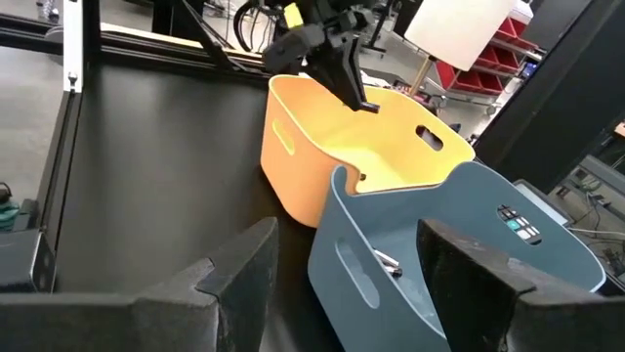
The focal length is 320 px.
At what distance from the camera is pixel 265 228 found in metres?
0.094

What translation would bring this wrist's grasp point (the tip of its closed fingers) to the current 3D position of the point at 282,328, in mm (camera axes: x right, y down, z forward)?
(-41, 119, 180)

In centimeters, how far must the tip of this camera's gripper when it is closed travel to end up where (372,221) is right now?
28.0

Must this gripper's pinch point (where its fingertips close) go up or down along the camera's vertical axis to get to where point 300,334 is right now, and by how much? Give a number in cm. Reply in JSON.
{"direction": "down", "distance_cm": 12.6}

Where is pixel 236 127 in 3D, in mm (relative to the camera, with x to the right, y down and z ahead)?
(-128, -81, 515)

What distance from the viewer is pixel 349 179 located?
31.4 centimetres

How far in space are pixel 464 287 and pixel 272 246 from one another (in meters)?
0.052

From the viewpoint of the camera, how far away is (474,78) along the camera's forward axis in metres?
4.883

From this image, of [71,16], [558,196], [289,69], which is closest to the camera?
[71,16]

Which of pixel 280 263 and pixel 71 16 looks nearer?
pixel 280 263

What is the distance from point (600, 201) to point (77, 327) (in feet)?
13.896

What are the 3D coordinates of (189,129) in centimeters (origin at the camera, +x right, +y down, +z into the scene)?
(-18.6, -7.1, 46.7)

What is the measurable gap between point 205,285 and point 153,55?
2.088 feet

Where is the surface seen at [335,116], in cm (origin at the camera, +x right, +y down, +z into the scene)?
(3.3, -10.1, 52.8)

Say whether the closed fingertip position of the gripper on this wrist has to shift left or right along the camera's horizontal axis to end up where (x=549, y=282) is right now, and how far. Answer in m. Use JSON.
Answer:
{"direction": "right", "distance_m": 0.036}

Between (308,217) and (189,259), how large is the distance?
13.4 cm

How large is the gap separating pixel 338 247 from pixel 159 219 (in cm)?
19.2

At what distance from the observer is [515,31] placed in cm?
376.9

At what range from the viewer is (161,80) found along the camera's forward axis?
54.3 cm

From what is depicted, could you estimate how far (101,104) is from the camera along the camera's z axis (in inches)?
17.38

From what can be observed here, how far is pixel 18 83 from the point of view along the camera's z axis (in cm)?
42.7

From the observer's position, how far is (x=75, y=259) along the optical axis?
0.271 metres

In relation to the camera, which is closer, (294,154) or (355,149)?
(294,154)

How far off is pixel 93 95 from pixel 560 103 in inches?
65.15

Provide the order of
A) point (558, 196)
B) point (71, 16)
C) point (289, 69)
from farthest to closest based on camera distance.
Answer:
point (558, 196)
point (289, 69)
point (71, 16)

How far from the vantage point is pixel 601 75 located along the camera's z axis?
48.96 inches

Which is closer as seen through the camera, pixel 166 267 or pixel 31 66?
pixel 166 267
